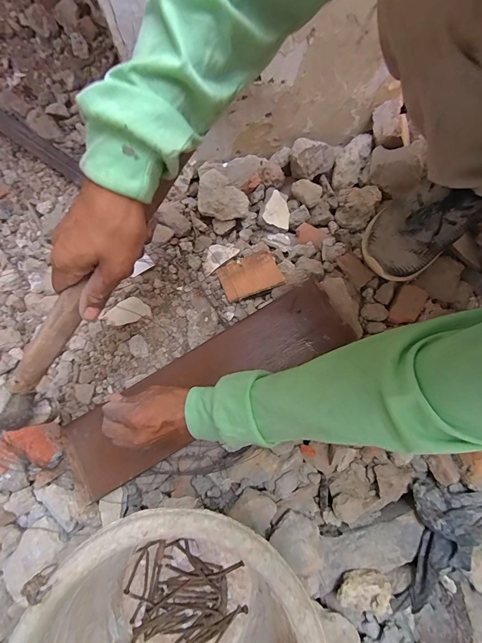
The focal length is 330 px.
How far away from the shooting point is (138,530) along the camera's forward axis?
0.876 feet

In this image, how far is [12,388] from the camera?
29.2 cm

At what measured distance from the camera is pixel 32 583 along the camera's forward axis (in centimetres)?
25.6

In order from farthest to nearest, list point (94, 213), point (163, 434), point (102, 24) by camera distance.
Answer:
point (102, 24), point (163, 434), point (94, 213)

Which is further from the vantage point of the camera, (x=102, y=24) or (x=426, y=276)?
(x=102, y=24)

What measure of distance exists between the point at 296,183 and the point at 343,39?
190 millimetres

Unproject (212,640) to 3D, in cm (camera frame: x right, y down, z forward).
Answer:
(-3.3, 37.0, 38.1)

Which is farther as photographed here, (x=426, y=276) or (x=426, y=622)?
(x=426, y=276)

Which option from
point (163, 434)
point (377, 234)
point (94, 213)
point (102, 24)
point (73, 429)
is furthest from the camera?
point (102, 24)

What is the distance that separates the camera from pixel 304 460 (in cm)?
46.3

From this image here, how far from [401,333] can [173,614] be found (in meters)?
0.412

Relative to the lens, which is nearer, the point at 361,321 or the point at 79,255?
the point at 79,255

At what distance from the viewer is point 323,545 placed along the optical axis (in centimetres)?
42.6

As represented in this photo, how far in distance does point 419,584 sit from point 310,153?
24.27 inches

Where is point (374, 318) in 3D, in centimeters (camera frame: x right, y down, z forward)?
(19.8, -0.5, 49.0)

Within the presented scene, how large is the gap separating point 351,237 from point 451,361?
36.8cm

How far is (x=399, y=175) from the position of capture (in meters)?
0.545

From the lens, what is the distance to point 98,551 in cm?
26.3

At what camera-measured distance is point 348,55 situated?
1.555ft

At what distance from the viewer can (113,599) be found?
1.205ft

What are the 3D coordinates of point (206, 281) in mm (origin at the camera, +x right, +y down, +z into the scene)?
(-53, -62, 515)

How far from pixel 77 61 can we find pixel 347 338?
0.738 m

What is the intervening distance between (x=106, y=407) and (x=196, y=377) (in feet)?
0.388
